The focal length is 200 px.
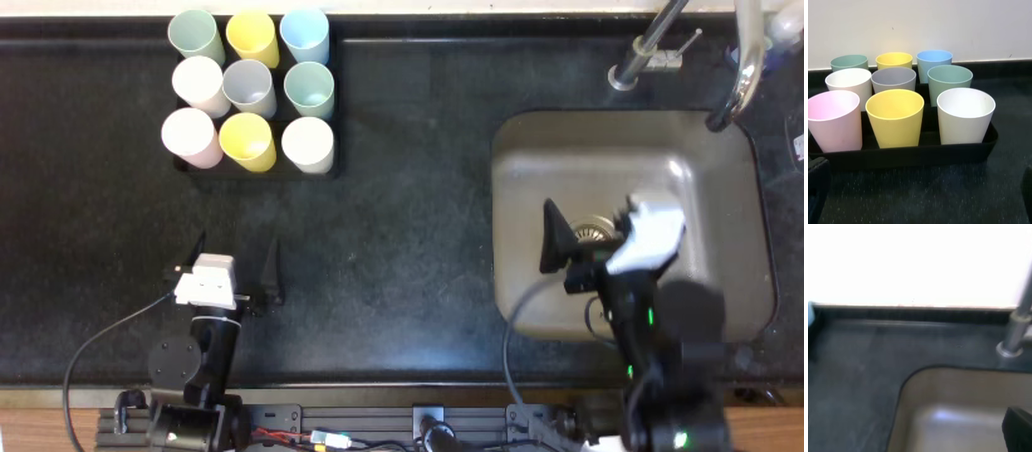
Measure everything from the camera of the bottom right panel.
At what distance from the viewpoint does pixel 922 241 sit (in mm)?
424

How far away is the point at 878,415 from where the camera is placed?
0.366 metres

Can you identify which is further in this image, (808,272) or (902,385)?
(808,272)

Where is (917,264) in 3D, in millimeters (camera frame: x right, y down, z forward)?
(-6, -169, 458)

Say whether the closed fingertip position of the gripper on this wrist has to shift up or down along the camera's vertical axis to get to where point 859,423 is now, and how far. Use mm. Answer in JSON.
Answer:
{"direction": "down", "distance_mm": 114}

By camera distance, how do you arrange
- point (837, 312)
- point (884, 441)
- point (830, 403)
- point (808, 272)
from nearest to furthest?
point (884, 441) < point (830, 403) < point (808, 272) < point (837, 312)

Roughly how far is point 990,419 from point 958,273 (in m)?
0.335

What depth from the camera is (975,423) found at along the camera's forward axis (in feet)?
1.507

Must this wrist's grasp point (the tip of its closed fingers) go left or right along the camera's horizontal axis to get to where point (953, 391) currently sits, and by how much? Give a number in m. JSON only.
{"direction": "right", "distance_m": 0.083}

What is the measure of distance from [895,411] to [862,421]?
6.2 cm

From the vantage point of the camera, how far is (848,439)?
0.337 metres

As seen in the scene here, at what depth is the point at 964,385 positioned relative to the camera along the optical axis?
1.516 ft

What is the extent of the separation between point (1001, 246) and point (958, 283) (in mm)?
111

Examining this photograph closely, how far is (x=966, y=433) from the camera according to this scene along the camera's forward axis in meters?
0.438

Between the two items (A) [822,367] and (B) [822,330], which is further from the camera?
(B) [822,330]

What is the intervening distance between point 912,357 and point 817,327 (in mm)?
279

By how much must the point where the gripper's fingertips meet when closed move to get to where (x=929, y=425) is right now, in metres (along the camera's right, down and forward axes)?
(0.028, 0.159, 0.366)

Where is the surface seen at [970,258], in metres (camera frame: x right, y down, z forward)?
(0.105, -0.170, 0.437)

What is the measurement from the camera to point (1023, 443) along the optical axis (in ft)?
0.280

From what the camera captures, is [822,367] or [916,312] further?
[916,312]

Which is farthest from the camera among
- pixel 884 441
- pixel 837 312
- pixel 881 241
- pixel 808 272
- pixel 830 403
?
pixel 837 312

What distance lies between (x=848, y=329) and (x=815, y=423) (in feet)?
0.851

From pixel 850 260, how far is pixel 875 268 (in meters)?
0.063

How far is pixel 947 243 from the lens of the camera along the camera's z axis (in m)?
0.422

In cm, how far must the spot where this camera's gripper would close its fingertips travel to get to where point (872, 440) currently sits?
28.1

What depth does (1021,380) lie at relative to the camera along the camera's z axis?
432mm

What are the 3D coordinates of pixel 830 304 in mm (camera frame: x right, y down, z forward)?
(-250, -100, 553)
